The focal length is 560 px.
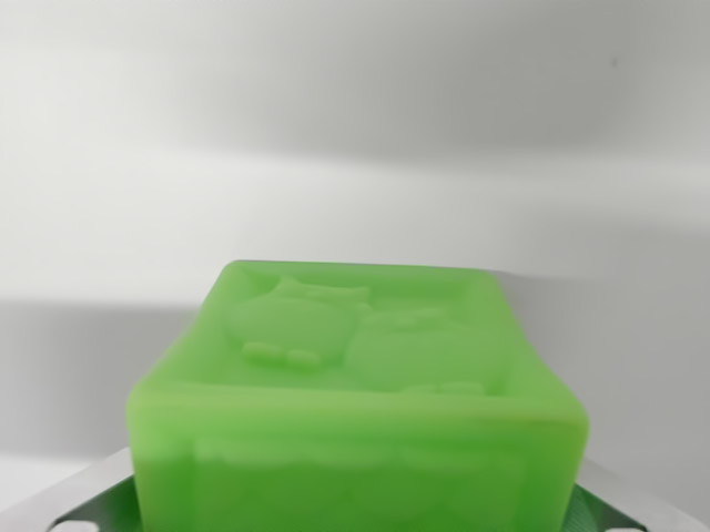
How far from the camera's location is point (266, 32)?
9.8cm

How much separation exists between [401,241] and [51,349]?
0.076 m

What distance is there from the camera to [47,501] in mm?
80

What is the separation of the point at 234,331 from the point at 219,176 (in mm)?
36

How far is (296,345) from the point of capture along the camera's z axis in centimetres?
8.2

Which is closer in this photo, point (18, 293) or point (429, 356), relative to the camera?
point (429, 356)

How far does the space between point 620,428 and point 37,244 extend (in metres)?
0.126

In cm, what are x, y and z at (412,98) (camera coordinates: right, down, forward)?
(0.9, -3.1, 10.1)

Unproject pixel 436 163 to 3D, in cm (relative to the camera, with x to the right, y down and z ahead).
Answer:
(1.4, -1.9, 10.5)

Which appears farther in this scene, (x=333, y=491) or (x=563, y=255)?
(x=563, y=255)

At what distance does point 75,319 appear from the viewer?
0.115m

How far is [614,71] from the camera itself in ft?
0.327

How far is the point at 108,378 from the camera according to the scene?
119mm

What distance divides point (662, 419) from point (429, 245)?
2.50 inches

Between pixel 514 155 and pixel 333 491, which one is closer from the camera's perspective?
pixel 333 491

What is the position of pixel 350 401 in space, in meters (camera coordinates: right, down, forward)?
(-0.002, 0.016, 0.069)

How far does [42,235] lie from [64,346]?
24 mm

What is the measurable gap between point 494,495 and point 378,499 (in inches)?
0.59

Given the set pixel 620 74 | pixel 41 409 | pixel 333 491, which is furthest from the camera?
pixel 41 409

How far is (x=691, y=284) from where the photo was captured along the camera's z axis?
0.111m

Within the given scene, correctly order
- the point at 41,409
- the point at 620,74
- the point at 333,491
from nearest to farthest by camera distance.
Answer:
the point at 333,491 < the point at 620,74 < the point at 41,409

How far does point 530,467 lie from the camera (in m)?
0.071

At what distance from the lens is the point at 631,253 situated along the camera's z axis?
0.110 m
